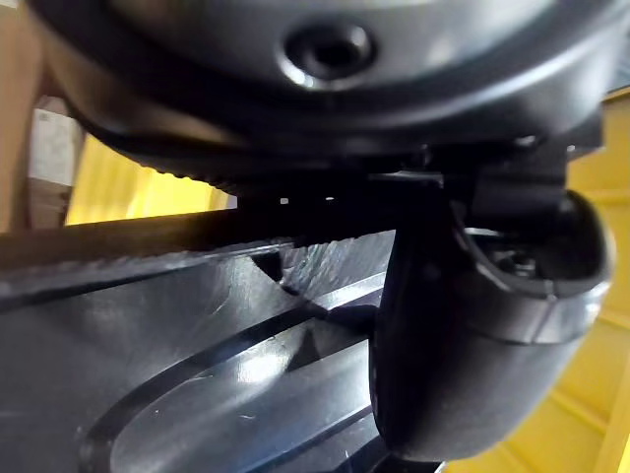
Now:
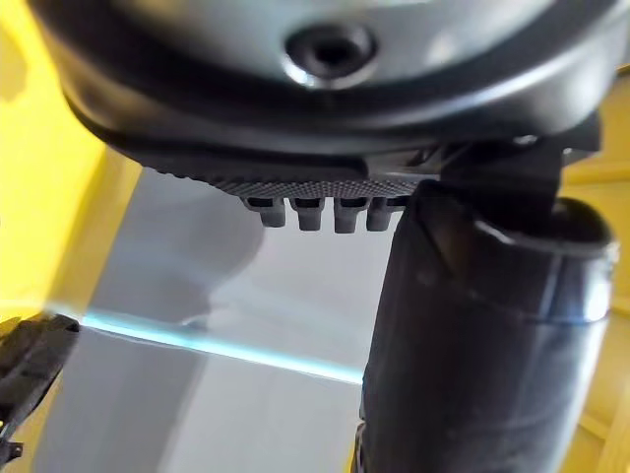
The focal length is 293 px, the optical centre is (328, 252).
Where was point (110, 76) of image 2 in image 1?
on the gripper
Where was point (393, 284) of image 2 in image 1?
on the gripper
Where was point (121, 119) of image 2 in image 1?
on the gripper
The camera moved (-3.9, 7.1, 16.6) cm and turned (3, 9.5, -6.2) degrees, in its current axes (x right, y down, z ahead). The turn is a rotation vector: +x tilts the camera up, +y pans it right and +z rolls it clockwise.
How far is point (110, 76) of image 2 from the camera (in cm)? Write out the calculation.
In image 1: it moves with the camera, so can't triangulate
Depth by eye ≈ 4.3 cm
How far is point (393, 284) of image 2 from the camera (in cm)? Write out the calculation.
In image 1: it moves with the camera, so can't triangulate
Depth by eye ≈ 6.8 cm
